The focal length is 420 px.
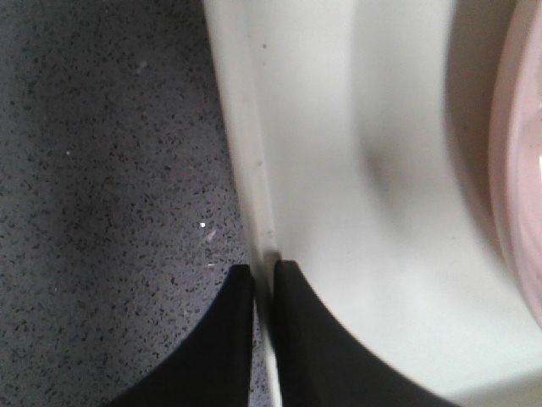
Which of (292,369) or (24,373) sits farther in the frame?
(24,373)

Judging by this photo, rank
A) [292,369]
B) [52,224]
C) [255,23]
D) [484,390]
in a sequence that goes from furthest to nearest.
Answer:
1. [52,224]
2. [484,390]
3. [255,23]
4. [292,369]

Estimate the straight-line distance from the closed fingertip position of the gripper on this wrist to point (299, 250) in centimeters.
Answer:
2.3

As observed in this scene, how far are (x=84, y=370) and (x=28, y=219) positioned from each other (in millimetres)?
84

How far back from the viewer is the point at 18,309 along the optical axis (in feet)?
0.702

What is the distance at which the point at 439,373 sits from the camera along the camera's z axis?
0.526 ft

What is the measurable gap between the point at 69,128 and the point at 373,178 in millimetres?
157

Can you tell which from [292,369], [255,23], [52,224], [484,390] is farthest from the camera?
[52,224]

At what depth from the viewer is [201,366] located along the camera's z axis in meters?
0.068

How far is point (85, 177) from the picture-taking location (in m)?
0.217

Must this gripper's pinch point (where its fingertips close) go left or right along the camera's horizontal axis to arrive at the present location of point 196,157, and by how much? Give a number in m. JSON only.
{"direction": "left", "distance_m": 0.035}

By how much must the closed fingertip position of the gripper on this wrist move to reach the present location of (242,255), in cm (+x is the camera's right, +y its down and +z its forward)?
(-1.0, 0.9, 10.7)

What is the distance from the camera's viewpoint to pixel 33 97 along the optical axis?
0.212 metres

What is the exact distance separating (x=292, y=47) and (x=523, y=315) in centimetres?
12.8

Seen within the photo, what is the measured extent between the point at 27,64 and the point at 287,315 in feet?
0.638

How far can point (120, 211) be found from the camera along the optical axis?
0.219 metres

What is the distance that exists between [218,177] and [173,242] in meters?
0.042

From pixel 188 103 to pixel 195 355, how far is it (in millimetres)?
169

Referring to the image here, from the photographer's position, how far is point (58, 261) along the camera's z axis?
21.6cm

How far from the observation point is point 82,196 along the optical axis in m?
0.217

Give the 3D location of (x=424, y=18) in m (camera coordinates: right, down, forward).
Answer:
(0.048, -0.049, 0.124)

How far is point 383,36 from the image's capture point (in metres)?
0.125

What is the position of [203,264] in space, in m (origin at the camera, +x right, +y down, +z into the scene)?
(-0.031, 0.043, 0.226)

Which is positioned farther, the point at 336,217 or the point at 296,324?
the point at 336,217

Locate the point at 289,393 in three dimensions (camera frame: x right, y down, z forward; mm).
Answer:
(6, 41, 83)

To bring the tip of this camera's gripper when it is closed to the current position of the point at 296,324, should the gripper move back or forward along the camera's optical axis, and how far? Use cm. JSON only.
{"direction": "back", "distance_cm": 3.6}

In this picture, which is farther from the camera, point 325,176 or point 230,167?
point 230,167
